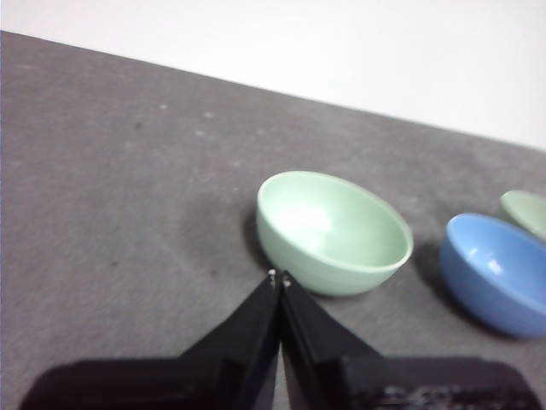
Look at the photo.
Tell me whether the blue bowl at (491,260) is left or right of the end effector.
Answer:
right
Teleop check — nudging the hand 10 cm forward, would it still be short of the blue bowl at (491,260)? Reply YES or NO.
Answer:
YES
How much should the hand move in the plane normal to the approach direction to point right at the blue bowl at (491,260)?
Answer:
right 23.0 cm, down 13.2 cm
